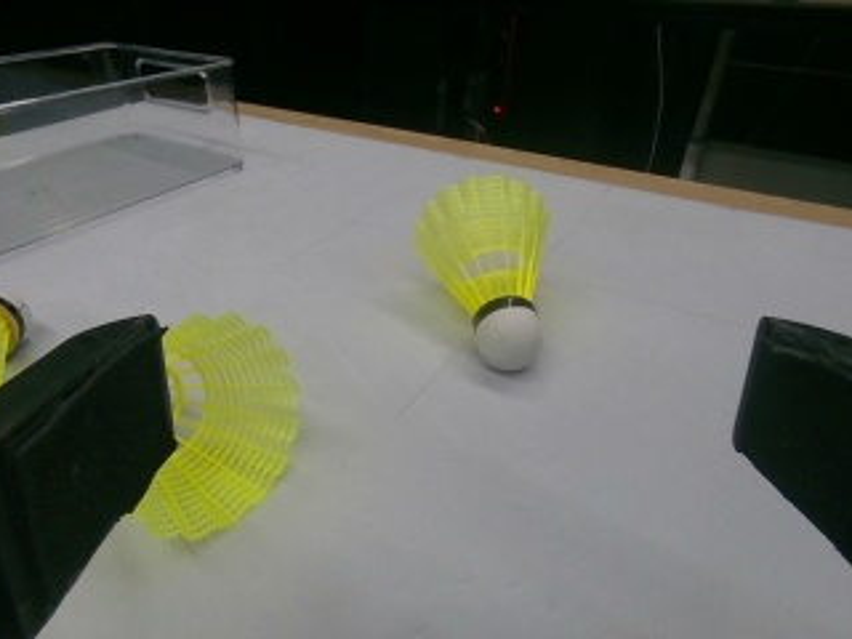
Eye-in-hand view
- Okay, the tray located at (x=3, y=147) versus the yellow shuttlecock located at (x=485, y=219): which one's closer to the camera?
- The yellow shuttlecock
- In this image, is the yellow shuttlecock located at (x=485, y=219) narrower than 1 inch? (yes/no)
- No
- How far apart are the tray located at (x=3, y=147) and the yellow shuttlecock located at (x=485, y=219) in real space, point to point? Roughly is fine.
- About 25 centimetres
